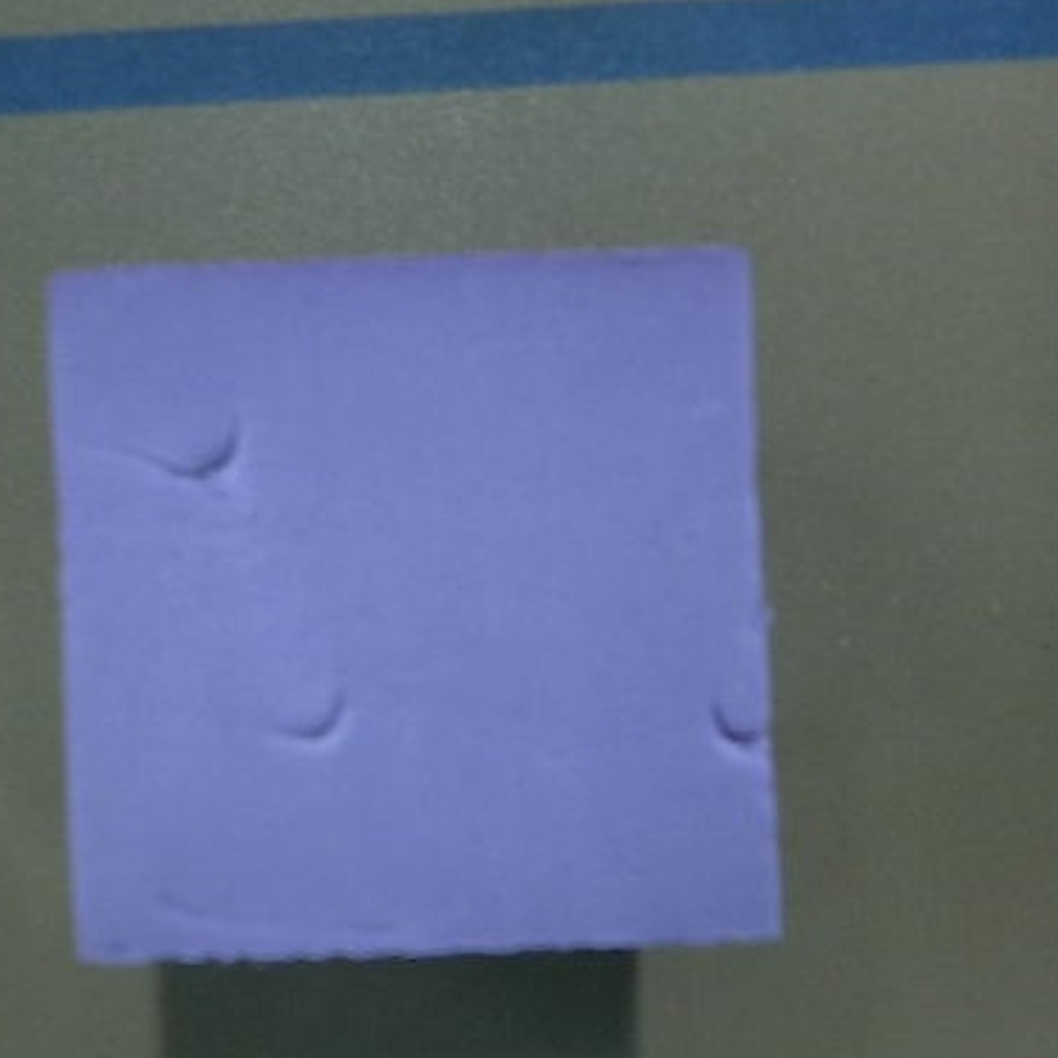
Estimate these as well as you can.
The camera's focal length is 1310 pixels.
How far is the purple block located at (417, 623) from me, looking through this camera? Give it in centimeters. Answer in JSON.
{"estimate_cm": 11.2}
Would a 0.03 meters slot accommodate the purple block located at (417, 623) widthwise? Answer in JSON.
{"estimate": false}
